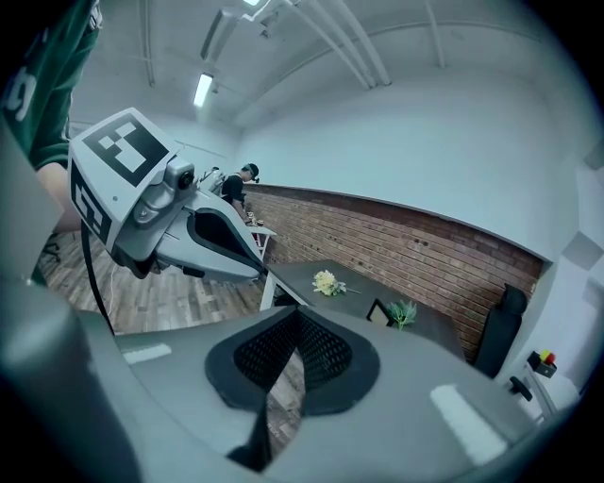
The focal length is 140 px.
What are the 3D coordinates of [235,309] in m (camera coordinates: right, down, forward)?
(-0.664, 0.757, 1.293)

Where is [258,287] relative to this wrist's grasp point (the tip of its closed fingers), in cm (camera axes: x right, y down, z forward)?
(-55.8, 63.2, 170.6)

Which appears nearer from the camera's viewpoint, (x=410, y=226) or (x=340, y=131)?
(x=410, y=226)

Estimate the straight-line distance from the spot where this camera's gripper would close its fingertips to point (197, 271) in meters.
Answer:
0.096

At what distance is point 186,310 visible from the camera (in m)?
1.019

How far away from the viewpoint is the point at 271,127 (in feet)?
7.742

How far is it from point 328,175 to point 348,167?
0.233 m

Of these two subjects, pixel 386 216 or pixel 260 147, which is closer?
pixel 386 216

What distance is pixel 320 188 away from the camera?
147.9cm

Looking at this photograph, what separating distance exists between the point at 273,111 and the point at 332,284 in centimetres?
341.5

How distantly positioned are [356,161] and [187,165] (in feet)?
4.634

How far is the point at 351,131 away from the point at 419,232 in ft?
3.846

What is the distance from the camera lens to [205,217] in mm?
140

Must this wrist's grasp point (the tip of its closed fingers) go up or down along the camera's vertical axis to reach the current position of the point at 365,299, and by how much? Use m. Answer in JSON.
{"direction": "down", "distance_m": 0.323}

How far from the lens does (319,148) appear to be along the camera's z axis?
4.979 ft

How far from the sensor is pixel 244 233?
162mm

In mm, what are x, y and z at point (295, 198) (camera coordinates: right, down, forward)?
(-57, -526, 1919)

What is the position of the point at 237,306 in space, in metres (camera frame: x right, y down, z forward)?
(-0.671, 0.747, 1.360)

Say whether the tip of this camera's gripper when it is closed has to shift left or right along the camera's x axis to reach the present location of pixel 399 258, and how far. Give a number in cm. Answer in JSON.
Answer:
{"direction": "right", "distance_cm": 82.2}

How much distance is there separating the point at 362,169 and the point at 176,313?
6.986ft

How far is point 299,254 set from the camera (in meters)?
1.787

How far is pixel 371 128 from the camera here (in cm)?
107.8

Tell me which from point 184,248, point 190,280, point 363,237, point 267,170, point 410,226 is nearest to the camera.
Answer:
point 184,248

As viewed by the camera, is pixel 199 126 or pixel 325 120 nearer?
pixel 325 120

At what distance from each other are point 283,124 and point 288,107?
1.400ft

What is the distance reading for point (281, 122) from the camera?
2.137 metres

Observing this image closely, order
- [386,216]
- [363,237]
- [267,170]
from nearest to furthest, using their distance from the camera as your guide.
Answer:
1. [386,216]
2. [363,237]
3. [267,170]
